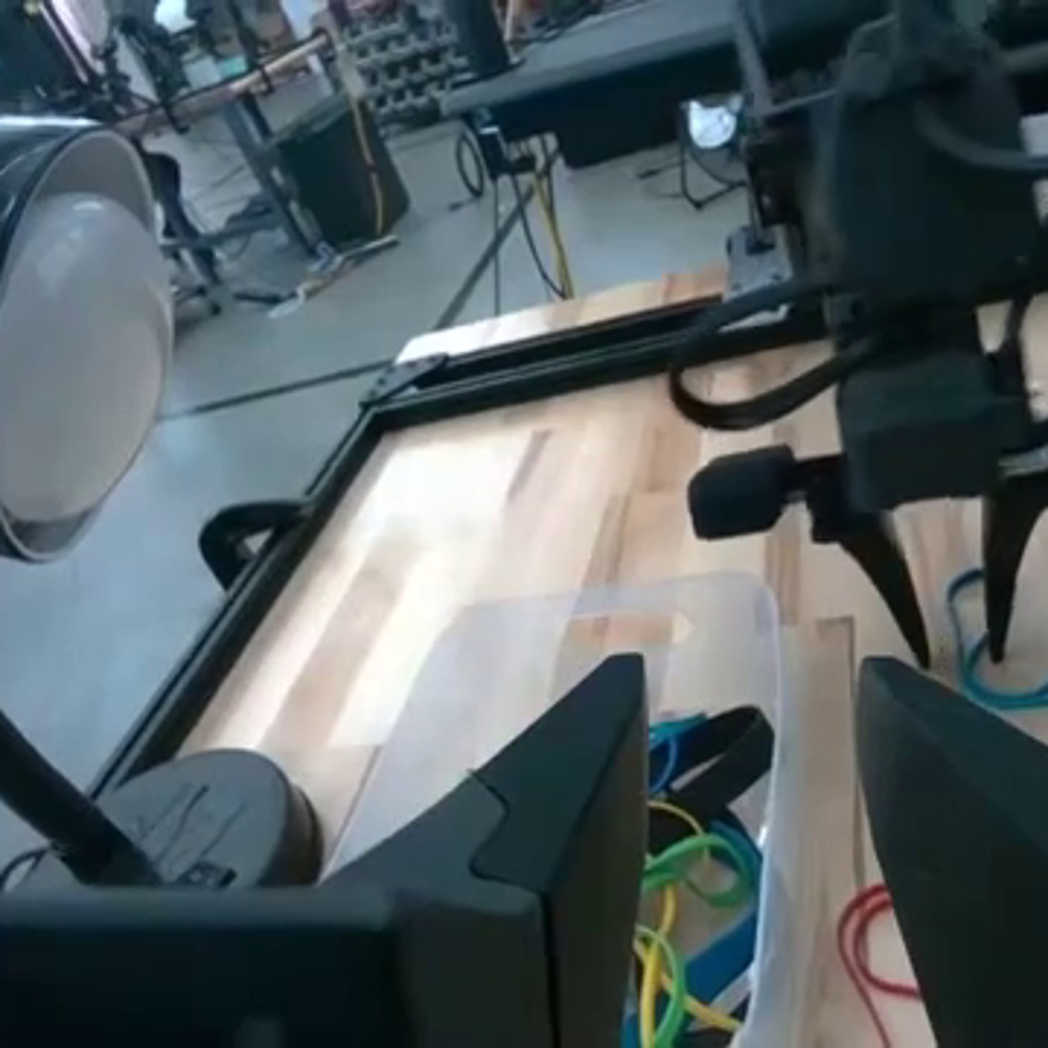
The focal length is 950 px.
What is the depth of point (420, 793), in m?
0.424
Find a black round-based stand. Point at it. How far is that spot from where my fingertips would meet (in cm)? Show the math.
Where the fingertips would meet: at (756, 697), depth ≈ 11.0 cm
Black round-based stand: at (216, 816), depth ≈ 40.4 cm
Forward = object depth − fingertip depth = 40.4 − 11.0 = 29.4 cm
Right of the fingertips ≈ -20.5 cm
Down from the fingertips ≈ 10.3 cm
Straight-line distance = √(forward² + right² + down²) = √(29.4² + (-20.5)² + 10.3²) = 37.3 cm
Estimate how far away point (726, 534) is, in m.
0.380
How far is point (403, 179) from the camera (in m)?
4.794
